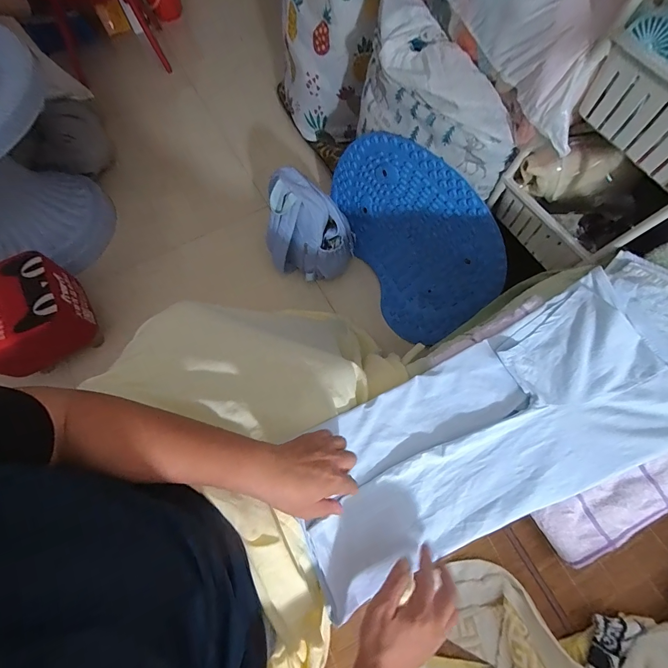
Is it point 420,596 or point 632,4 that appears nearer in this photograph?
point 420,596

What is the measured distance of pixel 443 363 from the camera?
545mm

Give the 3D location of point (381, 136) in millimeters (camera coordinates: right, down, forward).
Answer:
(120, -504, 864)

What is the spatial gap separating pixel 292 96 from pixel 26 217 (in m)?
1.017

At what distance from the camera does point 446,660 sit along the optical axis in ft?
1.523

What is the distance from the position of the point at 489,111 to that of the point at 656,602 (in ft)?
2.792

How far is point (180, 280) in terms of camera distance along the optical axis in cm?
126.9

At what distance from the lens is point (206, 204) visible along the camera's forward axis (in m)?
1.710

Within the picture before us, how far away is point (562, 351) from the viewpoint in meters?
0.519

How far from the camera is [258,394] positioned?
0.494 m

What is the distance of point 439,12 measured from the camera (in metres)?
0.719

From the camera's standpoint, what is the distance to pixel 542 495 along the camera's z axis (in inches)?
18.71

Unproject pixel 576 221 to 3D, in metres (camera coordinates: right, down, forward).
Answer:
(0.482, -0.223, 0.673)

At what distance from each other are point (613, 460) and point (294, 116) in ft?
4.823

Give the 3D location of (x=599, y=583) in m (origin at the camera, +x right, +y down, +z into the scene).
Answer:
(0.386, 0.362, 0.492)

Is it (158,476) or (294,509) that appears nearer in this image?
(158,476)

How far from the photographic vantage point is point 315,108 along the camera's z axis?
1.232m

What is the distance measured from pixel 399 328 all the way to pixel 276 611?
0.860 meters

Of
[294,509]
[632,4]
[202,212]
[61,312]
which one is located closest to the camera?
[294,509]

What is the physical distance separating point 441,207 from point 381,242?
261mm

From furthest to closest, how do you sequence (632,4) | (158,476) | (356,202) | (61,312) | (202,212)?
(202,212), (356,202), (61,312), (632,4), (158,476)

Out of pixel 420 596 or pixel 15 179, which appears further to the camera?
pixel 15 179

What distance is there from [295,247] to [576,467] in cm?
83.4
